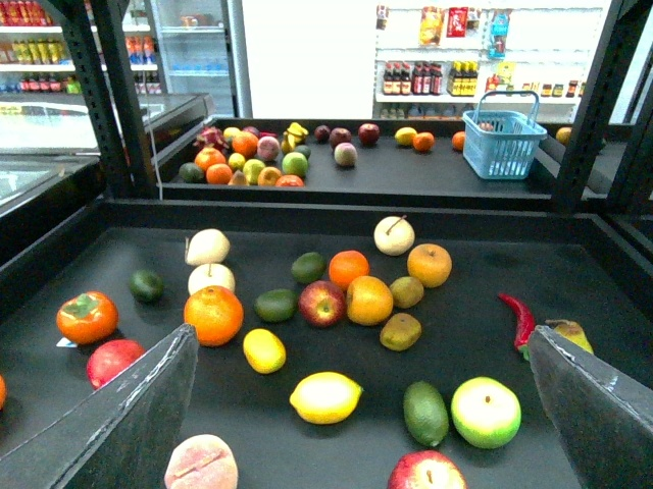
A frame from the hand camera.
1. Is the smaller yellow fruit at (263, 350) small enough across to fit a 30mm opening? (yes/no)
No
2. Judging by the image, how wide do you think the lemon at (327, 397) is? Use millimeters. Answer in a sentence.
The real-world width of the lemon at (327, 397) is close to 80mm.
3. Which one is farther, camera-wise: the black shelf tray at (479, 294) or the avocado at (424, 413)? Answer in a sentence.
Comparing the avocado at (424, 413) and the black shelf tray at (479, 294), the more distant object is the black shelf tray.
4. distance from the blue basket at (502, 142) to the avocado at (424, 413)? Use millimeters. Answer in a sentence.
The straight-line distance between the blue basket at (502, 142) and the avocado at (424, 413) is 1156mm.
